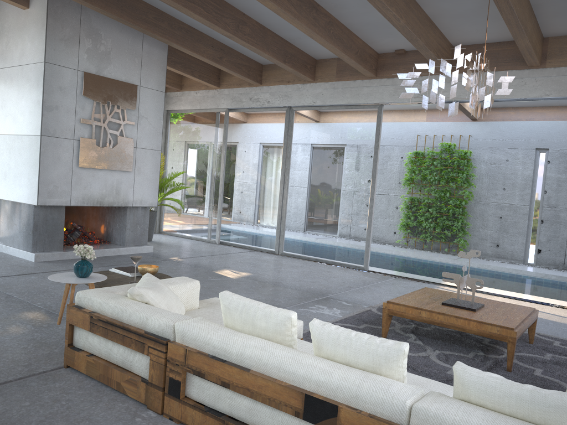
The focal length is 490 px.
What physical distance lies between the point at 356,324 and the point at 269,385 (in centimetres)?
269

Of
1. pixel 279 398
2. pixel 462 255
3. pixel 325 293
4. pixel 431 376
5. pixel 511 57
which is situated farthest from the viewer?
pixel 511 57

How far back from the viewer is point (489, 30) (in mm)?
6454

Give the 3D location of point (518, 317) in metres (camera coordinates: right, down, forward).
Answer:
(2.00, 0.89, 4.18)

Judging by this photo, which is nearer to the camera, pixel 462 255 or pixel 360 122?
pixel 462 255

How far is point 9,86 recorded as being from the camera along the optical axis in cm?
705

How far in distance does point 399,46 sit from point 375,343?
6218 mm

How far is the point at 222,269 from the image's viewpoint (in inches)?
283

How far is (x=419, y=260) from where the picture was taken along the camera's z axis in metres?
10.4

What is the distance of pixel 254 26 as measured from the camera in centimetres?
712

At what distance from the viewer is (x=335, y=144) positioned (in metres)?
8.47

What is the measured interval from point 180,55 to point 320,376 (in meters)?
7.95

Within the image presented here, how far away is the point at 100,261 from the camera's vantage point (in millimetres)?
7078

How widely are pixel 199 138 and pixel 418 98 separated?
473cm

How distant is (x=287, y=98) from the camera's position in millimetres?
8889

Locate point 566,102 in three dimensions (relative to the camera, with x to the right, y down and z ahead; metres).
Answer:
(5.68, -2.22, 9.85)

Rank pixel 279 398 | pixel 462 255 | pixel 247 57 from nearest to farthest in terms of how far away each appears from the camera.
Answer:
pixel 279 398 < pixel 462 255 < pixel 247 57

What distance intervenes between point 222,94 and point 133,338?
761 centimetres

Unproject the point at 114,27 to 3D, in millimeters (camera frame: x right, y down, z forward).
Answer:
(-2508, -2738, 7280)

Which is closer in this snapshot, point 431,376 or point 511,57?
point 431,376

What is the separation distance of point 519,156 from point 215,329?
9.81 meters

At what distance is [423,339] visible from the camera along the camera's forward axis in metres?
4.49

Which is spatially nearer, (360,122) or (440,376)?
(440,376)
